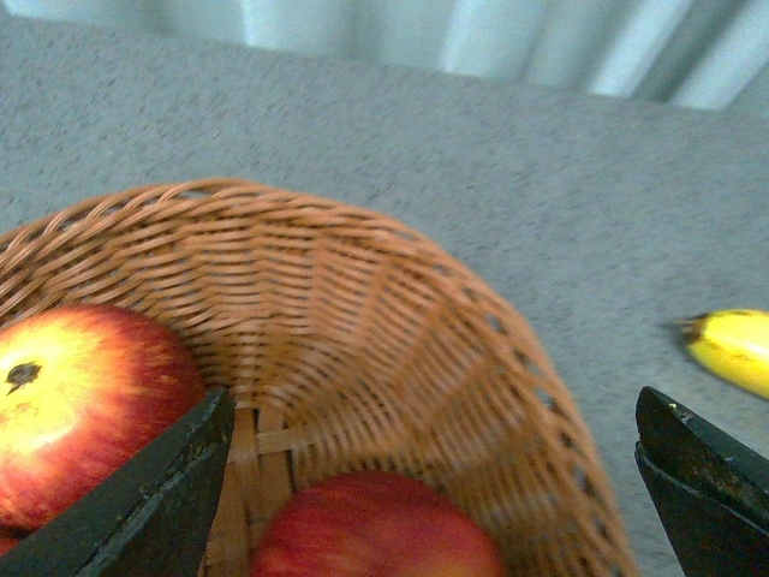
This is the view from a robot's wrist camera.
Getting the banana @ (x=727, y=341) to the basket @ (x=364, y=354) means moving it which way on screen, right or left?
A. left
B. right
Answer: A.
Does a 200 mm forward stroke of the gripper carry the fingertips past the basket @ (x=364, y=354)?
A. No
B. Yes
Answer: B.
